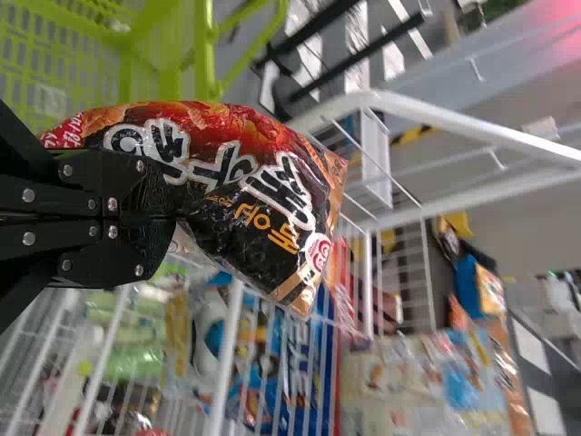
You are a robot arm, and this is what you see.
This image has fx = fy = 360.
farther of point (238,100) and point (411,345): Point (238,100).
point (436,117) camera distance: 0.38 m.
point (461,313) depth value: 1.27 m.
